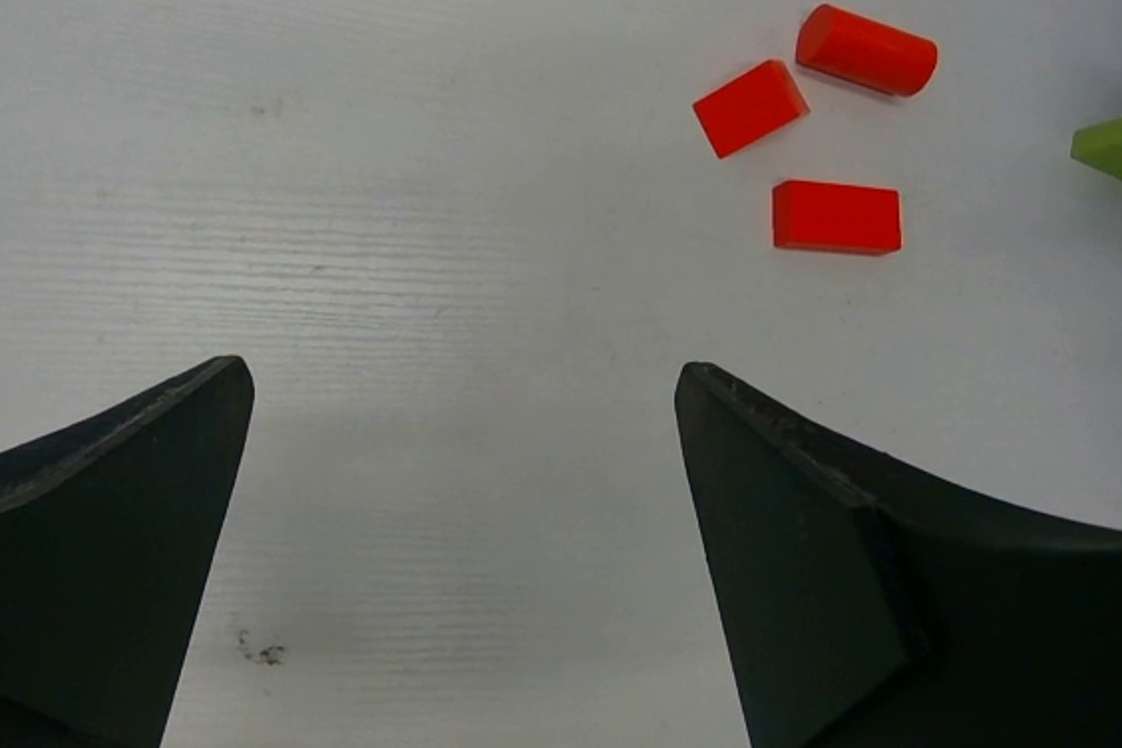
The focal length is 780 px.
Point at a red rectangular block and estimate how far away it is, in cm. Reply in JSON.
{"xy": [842, 217], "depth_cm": 30.5}
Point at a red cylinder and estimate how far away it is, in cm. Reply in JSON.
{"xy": [846, 46], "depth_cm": 30.5}
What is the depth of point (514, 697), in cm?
27.0
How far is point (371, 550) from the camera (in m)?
0.266
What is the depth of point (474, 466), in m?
0.276
